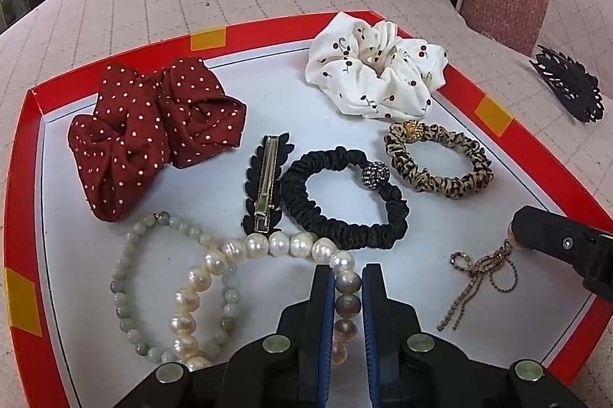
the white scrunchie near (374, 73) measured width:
86 millimeters
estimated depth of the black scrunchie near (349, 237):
144 millimeters
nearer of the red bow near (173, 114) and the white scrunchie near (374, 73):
the red bow
